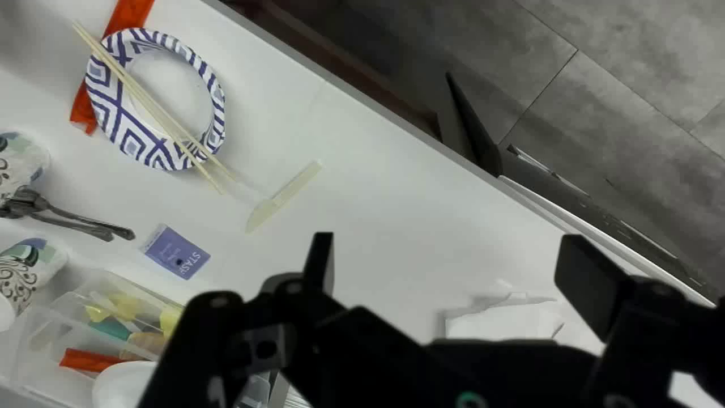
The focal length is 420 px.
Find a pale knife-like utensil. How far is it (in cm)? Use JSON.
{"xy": [283, 195], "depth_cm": 52.6}
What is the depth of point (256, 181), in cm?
51.8
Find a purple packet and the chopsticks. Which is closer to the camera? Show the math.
Purple packet: at (175, 251), depth ≈ 57.9 cm
Chopsticks: at (148, 103), depth ≈ 47.4 cm
Compare the depths: 47.4 < 57.9
Closer to the camera: chopsticks
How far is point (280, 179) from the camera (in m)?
0.51
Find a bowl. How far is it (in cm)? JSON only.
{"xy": [107, 122], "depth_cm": 45.7}
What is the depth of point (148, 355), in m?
0.63
